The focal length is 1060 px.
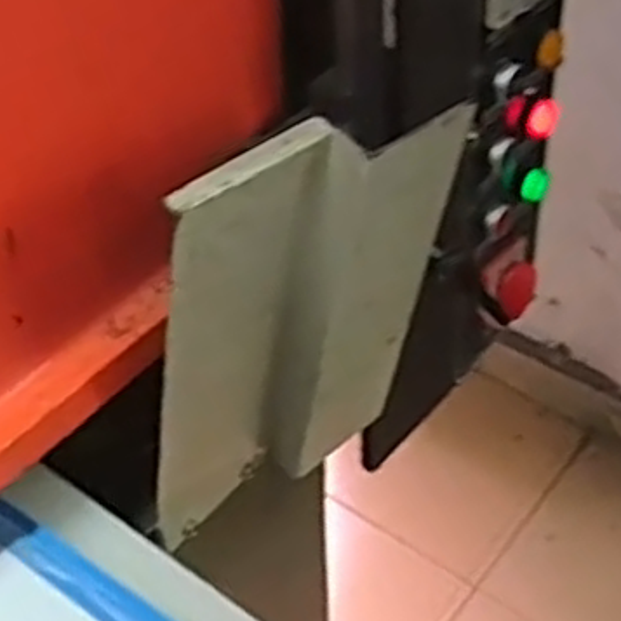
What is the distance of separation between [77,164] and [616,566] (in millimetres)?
1494

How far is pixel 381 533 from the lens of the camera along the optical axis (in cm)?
180.7

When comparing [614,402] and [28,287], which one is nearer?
[28,287]

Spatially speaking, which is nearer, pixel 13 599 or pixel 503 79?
pixel 13 599

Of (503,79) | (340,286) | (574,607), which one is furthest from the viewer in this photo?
(574,607)

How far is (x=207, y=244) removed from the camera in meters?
0.50

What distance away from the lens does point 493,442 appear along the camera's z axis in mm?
1942

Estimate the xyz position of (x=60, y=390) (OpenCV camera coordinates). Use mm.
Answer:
(-130, 41, 564)

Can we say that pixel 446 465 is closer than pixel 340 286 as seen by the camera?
No

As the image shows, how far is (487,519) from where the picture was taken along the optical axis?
1845 millimetres

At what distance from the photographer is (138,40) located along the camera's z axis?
0.53m

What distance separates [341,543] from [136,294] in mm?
1244

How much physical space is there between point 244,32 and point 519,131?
0.27m

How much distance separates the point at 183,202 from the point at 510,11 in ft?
1.01

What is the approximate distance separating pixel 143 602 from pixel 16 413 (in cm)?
11.5

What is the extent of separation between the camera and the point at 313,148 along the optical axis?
1.721 ft

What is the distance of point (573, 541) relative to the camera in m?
1.83

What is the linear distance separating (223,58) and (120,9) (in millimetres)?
73

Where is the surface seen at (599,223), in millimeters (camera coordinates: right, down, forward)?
(465, -141, 1697)

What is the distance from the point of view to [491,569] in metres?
1.79

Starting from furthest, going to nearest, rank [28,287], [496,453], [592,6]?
[496,453], [592,6], [28,287]

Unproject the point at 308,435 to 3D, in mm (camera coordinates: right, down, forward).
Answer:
(-1, 80, 694)

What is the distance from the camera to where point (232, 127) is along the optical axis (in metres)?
0.60
